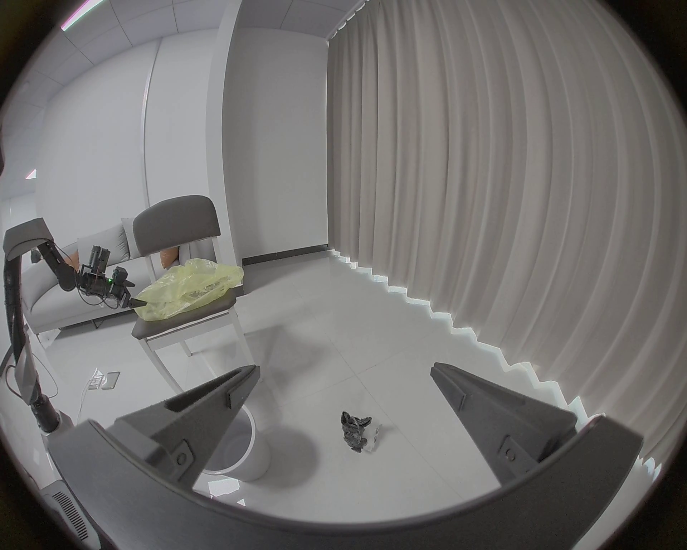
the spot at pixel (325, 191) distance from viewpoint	2.18 metres
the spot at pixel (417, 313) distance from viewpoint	1.22 metres
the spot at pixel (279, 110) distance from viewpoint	1.56 metres
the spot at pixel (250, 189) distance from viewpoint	1.77 metres
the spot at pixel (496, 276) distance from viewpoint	0.78 metres
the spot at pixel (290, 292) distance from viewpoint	1.50 metres
